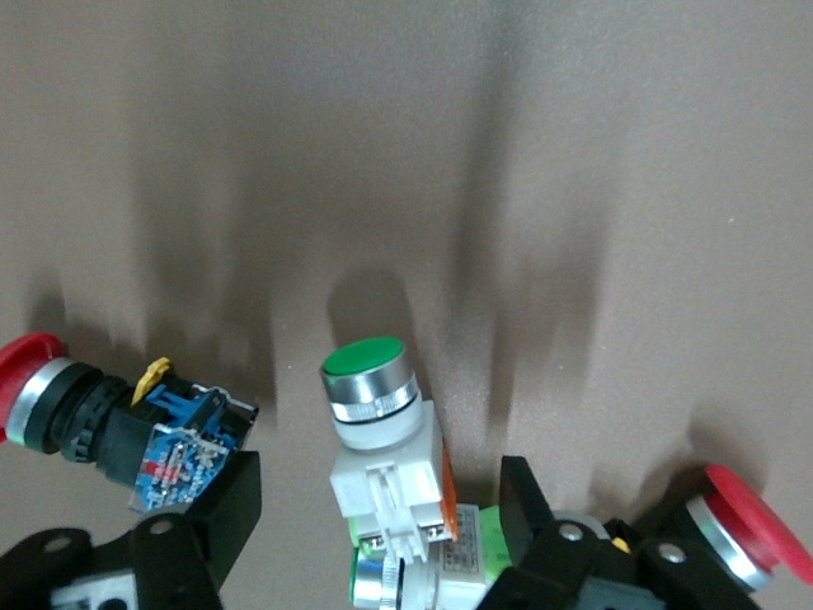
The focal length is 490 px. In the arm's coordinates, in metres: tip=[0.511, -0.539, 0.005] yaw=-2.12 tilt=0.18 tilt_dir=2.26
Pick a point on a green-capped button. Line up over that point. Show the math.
Green-capped button: pixel (375, 420)
Spot straight below the gripper: (379, 496)
Gap right in the image ≈ 0.002 m
Gap up in the image ≈ 0.037 m
Image right, in the arm's axes = (cos(yaw), sin(yaw)) = (cos(-2.12), sin(-2.12)) = (-0.522, -0.853)
Image up, in the arm's axes = (-sin(yaw), cos(yaw)) = (0.853, -0.522)
Move = gap right · image right + gap up · image up = 0.002 · (-0.522, -0.853) + 0.037 · (0.853, -0.522) = (0.031, -0.021) m
New position = tip + move = (0.511, -0.539) + (0.031, -0.021) = (0.542, -0.560) m
Distance to move = √(0.031² + (-0.021)²) = 0.037 m
Lined up before moving (within 0.02 m)? 0.037 ≥ 0.02, so no
